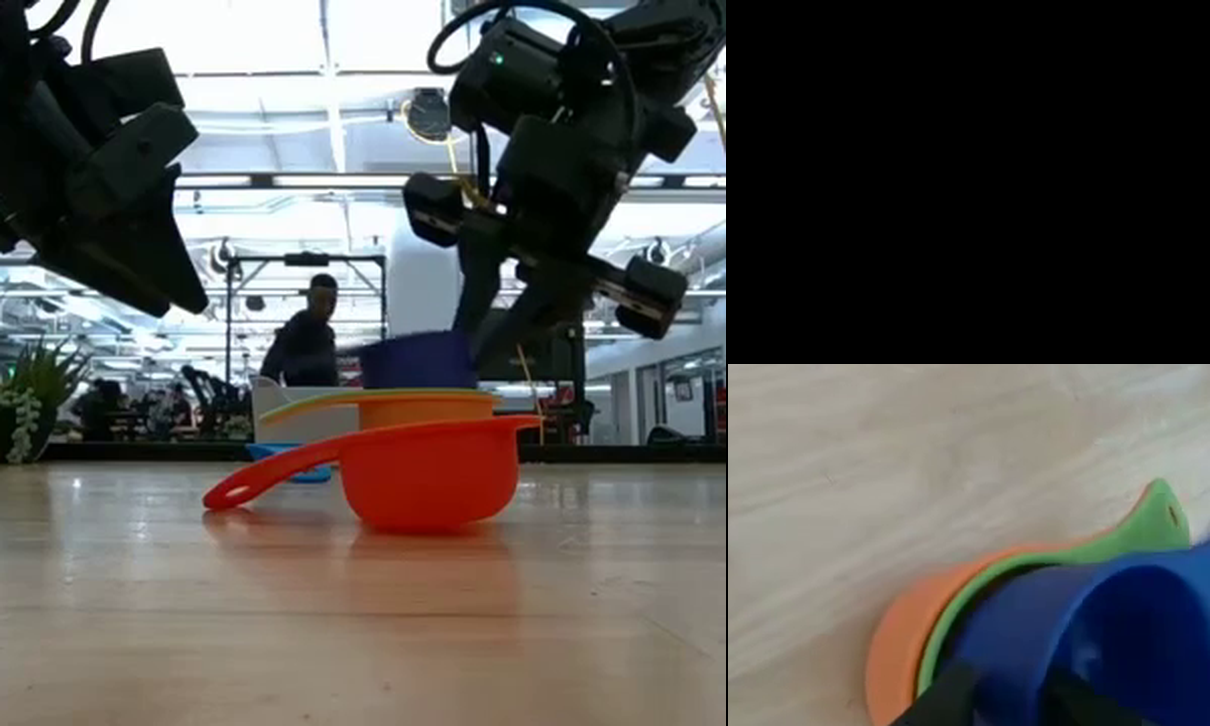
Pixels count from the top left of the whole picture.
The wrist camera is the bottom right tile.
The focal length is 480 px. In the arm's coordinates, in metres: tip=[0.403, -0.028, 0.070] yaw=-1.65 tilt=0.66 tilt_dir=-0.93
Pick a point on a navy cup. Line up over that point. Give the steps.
Navy cup: pixel (1115, 645)
Spot straight below the gripper: (880, 658)
Offset right in the image ≈ 0.049 m
Offset up in the image ≈ 0.007 m
Image right, in the arm's axes = (cos(yaw), sin(yaw)) = (cos(-1.65), sin(-1.65)) = (-0.079, -0.997)
Image up, in the arm's axes = (-sin(yaw), cos(yaw)) = (0.997, -0.079)
Move = offset right · image right + offset up · image up = 0.049 · (-0.079, -0.997) + 0.007 · (0.997, -0.079) = (0.003, -0.049) m
New position = tip + move = (0.403, -0.028) + (0.003, -0.049) = (0.406, -0.077) m
Distance to move = √(0.003² + (-0.049)²) = 0.049 m
Lined up already (within 0.02 m)? 0.049 ≥ 0.02, so no
